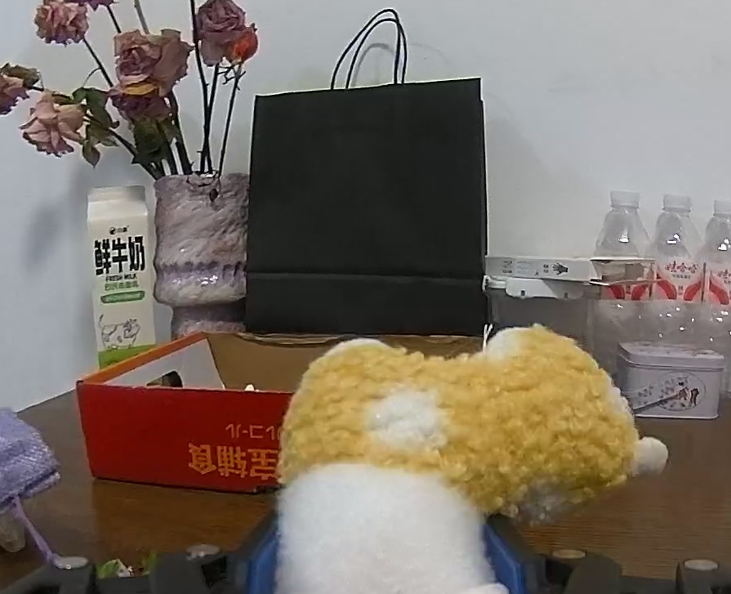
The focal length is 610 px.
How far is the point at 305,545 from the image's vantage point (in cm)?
11.2

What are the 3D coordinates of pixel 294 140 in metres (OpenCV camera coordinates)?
(-0.077, -0.171, 0.646)

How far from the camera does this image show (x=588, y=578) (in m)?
0.082

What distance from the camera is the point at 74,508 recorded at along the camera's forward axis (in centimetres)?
34.9

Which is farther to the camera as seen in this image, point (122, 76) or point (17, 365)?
point (17, 365)

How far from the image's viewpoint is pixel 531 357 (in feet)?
0.501

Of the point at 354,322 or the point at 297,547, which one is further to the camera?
the point at 354,322

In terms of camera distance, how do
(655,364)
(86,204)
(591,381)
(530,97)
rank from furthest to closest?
(86,204) > (530,97) > (655,364) > (591,381)

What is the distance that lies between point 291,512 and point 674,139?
688mm

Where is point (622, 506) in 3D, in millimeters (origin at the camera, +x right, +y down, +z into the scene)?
(167, 133, 352)

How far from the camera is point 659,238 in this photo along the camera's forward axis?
642 millimetres

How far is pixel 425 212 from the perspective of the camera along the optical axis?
60.8 centimetres

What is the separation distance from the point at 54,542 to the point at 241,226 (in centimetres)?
43.5

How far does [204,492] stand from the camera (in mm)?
384

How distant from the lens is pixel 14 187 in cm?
88.6

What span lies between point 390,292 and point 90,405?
329mm

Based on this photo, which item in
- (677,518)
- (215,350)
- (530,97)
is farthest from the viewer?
(530,97)

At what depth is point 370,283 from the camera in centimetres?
63.0

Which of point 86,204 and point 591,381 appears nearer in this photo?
point 591,381

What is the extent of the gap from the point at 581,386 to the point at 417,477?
5.1 centimetres

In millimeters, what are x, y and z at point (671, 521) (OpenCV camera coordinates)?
(192, 135, 325)

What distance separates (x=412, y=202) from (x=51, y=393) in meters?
0.679

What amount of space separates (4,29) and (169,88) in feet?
1.911
